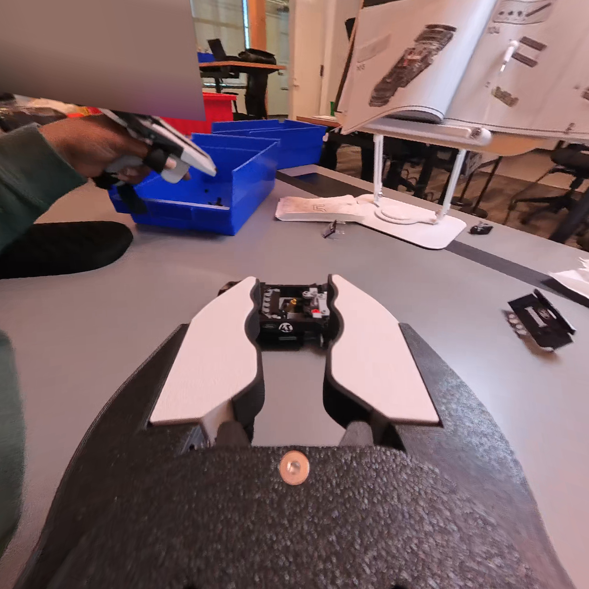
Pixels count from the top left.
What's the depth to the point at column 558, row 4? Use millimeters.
I'd say 255 mm.

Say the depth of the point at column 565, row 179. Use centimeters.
311.5 cm, roughly.

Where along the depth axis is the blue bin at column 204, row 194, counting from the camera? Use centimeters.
Looks like 55.2 cm.

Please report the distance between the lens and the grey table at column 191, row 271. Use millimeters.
Somewhere near 335 mm.

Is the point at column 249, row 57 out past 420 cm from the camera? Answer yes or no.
No

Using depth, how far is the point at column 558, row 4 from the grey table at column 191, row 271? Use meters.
~0.498 m

